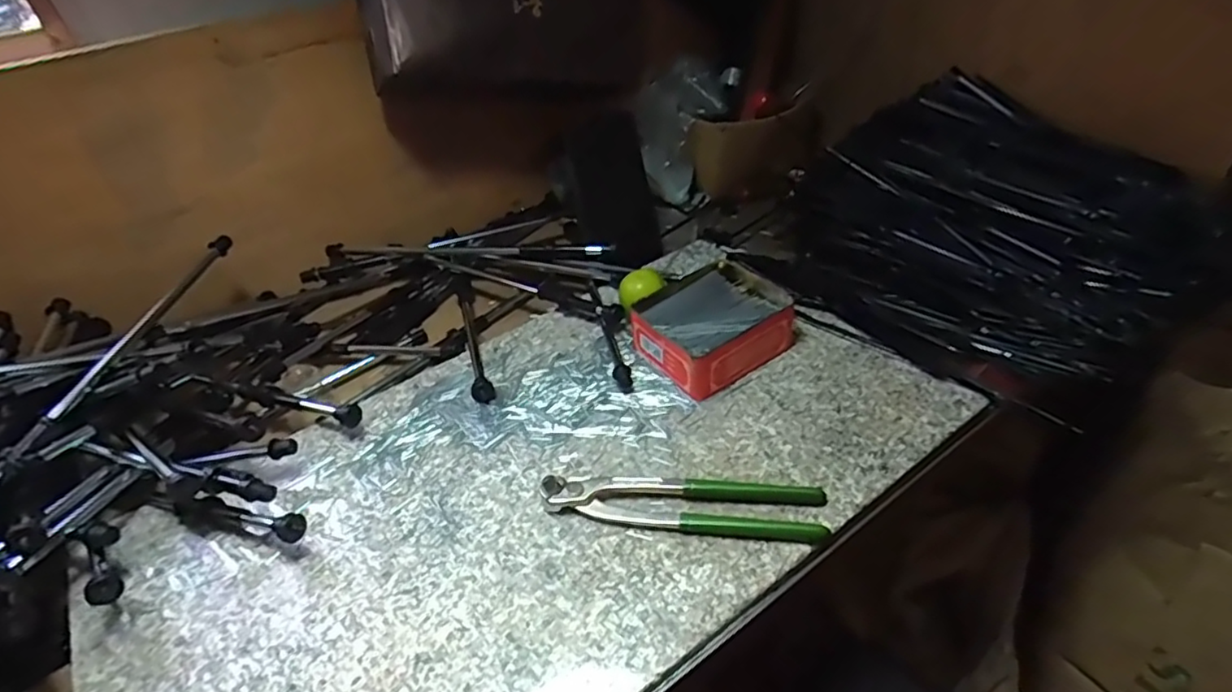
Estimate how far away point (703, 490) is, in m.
0.438
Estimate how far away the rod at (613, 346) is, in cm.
57.8
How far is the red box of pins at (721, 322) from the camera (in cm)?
57.6
